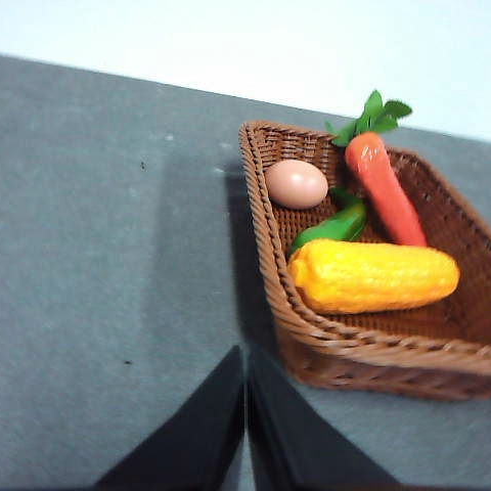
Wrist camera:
Q1. Which side of the frame should the arm head for if it wants to avoid the red-orange carrot: left or right?
A1. left

Q2. If the camera were rotated 180 degrees about its viewing axis, would the red-orange carrot appear to the right of the gripper?
A2. no

Q3. If this image were spun half a turn, would the gripper appear right of the yellow-orange corn?
A3. yes

Q4. Imagine a barrier running down the left edge of the frame. Which would be nearer to it sideways, the pinkish-tan egg near 297,185 or the yellow-orange corn?
A4. the pinkish-tan egg

Q5. Gripper yanks the pinkish-tan egg near 297,185 sideways, camera view: which way does it go, right or left?
A5. left

